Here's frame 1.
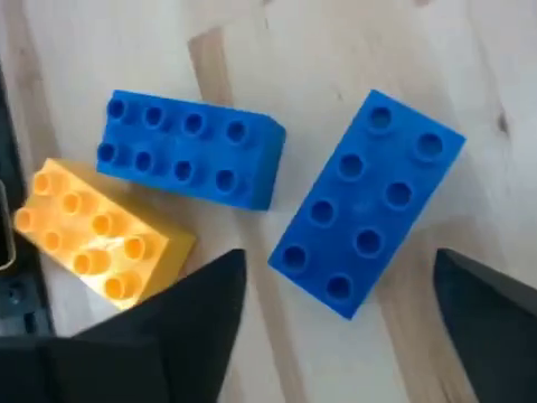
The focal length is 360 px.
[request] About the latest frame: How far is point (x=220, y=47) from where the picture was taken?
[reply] The image puts point (x=220, y=47) at a depth of 0.144 metres.
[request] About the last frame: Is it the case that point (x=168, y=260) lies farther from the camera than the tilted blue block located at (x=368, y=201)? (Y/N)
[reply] Y.
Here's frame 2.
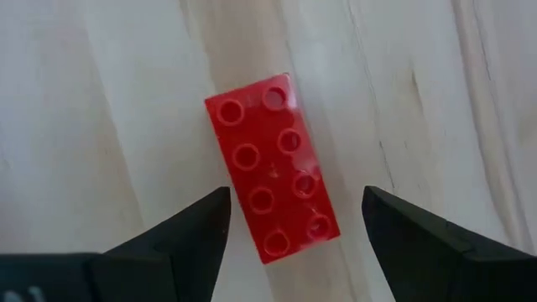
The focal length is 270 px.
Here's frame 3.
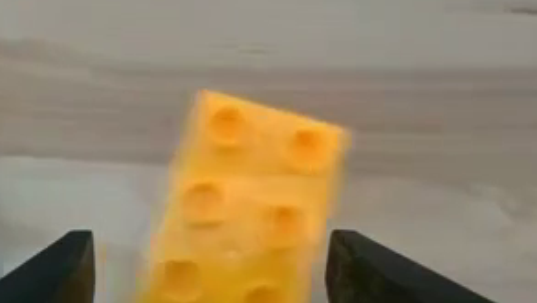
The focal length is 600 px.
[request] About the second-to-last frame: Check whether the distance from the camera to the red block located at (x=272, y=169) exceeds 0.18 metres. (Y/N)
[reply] N.
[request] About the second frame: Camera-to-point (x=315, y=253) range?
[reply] The image puts point (x=315, y=253) at a depth of 0.119 metres.
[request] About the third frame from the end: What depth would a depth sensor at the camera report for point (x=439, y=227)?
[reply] The z-distance from the camera to point (x=439, y=227) is 0.114 metres.
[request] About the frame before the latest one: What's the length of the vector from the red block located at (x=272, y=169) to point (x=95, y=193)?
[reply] The vector from the red block located at (x=272, y=169) to point (x=95, y=193) has a length of 0.078 metres.
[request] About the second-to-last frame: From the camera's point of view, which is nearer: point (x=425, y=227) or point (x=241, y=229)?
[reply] Between point (x=425, y=227) and point (x=241, y=229), the lens is nearest to point (x=425, y=227).
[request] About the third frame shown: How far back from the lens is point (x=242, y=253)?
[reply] The estimated depth of point (x=242, y=253) from the camera is 0.117 metres.
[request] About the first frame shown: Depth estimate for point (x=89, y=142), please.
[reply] Measured from the camera, point (x=89, y=142) is 0.165 metres away.
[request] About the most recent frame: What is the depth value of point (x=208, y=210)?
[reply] Point (x=208, y=210) appears at a camera distance of 0.117 metres.
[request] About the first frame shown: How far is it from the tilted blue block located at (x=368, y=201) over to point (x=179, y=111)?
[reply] The tilted blue block located at (x=368, y=201) and point (x=179, y=111) are 0.071 metres apart.
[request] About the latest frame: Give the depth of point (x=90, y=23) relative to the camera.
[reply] The estimated depth of point (x=90, y=23) from the camera is 0.148 metres.
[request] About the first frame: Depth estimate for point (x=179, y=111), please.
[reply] The estimated depth of point (x=179, y=111) from the camera is 0.125 metres.
